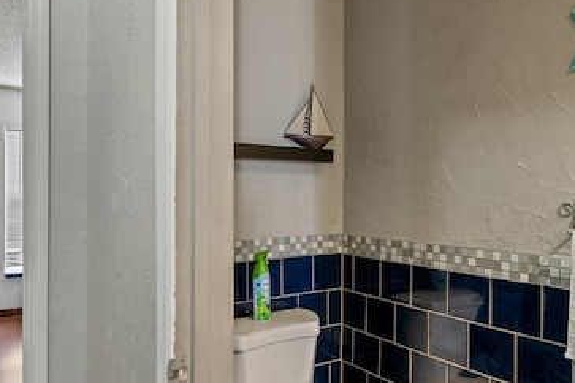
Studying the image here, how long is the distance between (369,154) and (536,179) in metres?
0.67

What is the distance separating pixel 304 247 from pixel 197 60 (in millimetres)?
1191

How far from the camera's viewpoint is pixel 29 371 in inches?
52.9

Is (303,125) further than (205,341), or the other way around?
(303,125)

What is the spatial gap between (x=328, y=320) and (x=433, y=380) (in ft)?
1.62

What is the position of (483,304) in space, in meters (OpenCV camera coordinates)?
(0.63, 0.37, 1.47)

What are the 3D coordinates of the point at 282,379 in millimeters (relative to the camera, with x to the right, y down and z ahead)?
(-19, 655, 1563)

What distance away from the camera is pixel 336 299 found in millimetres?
1976

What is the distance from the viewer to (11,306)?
16.0 ft

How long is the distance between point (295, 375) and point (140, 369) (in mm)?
778

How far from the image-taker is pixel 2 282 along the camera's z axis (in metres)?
4.85

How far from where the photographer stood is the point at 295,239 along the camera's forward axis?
1.87m

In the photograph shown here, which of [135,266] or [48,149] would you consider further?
[48,149]

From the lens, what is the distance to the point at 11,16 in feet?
10.2

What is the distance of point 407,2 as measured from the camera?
5.86ft

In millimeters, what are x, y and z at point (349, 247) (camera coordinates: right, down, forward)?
(265, 249, 1992)

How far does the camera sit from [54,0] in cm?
142

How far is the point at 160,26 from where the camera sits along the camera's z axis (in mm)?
860

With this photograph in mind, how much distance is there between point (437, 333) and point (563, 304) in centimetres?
45

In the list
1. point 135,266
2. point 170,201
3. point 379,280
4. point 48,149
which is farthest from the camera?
point 379,280

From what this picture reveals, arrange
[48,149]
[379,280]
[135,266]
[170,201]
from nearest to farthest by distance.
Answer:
[170,201]
[135,266]
[48,149]
[379,280]

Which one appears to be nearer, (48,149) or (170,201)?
(170,201)

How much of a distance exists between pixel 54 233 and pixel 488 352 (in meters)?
1.41
